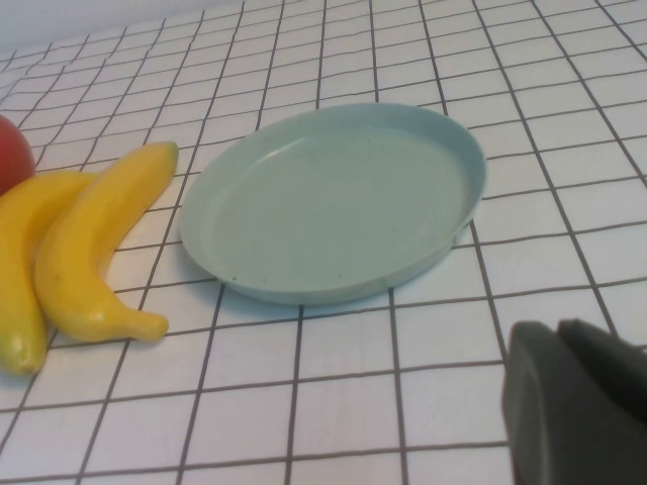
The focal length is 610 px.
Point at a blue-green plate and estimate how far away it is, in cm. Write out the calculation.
Pixel: (338, 202)
Edge pixels: (182, 235), (485, 174)
Span in pixels = √((485 − 182)² + (235 − 174)²) = 309 px
Actual span ≈ 19.4 cm
Depth = focal length × actual span ÷ span in pixels = 610 × 19.4 ÷ 309 = 38.3 cm
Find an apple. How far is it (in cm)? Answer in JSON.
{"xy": [16, 159], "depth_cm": 45.1}
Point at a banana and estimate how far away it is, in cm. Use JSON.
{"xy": [79, 303], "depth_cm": 33.9}
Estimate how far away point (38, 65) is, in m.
0.75
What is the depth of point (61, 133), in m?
0.59
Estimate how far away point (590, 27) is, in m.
0.53
